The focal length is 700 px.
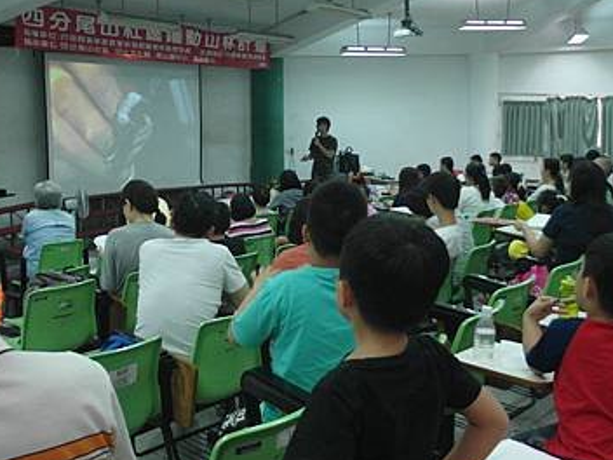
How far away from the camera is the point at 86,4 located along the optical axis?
9.69 metres

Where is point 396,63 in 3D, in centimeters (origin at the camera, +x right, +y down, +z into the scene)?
(180, -332, 1371)

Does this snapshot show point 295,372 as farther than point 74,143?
No

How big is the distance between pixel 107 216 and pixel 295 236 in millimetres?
6890

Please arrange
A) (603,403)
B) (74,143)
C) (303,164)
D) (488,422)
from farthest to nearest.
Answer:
(303,164) → (74,143) → (603,403) → (488,422)

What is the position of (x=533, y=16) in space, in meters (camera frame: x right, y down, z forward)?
(3.91, -3.67, 11.60)

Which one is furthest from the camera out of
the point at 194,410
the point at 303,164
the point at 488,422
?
the point at 303,164

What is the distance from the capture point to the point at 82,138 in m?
9.71

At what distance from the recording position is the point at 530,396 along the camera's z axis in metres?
3.95

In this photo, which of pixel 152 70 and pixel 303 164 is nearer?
pixel 152 70

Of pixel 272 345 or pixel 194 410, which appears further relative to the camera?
pixel 194 410

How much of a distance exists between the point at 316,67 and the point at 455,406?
41.9 feet

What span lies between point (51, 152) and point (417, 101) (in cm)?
720

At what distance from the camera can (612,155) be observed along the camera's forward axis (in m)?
12.4

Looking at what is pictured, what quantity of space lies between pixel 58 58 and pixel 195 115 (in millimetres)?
2549

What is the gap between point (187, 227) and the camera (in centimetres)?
333

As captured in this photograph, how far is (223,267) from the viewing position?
3217 mm

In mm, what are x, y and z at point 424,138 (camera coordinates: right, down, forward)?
(2361, -1834, 13762)

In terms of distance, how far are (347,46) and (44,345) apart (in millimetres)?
9946

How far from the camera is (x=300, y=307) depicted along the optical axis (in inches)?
80.2

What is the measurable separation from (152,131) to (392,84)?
5.26 meters

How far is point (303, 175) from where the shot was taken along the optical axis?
13711 millimetres

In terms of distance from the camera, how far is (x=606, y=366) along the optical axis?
1.93 m
